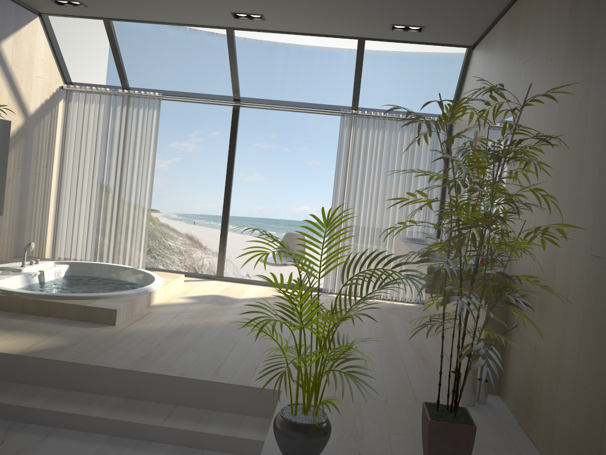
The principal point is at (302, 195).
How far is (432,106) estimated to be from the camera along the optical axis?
15622 mm

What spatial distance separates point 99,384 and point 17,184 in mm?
3224

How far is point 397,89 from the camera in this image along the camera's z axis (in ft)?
52.2

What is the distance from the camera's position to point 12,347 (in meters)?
3.33

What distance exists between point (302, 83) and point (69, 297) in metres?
13.0

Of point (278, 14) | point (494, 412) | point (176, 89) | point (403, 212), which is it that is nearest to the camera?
point (494, 412)

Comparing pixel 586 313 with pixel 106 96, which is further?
pixel 106 96

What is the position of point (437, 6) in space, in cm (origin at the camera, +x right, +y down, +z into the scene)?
(109, -153, 423)

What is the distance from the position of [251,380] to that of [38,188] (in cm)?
400

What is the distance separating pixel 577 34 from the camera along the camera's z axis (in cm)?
269

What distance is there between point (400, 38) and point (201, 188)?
11635 millimetres

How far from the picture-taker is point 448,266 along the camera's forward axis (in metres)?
2.02

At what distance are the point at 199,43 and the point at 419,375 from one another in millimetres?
14102

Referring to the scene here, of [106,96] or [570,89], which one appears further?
[106,96]

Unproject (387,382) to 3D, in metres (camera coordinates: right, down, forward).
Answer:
(0.55, 1.20, 3.38)

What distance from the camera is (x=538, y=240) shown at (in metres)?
2.94

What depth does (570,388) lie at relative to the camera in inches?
93.2

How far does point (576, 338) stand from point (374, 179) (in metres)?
3.61

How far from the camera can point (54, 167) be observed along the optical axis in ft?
20.3

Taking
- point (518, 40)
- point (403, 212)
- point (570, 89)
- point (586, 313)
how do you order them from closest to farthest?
point (586, 313), point (570, 89), point (518, 40), point (403, 212)

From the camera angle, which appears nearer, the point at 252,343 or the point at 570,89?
the point at 570,89

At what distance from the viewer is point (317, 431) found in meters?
2.22

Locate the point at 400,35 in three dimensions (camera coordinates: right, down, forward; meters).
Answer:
(0.96, -1.56, 5.12)
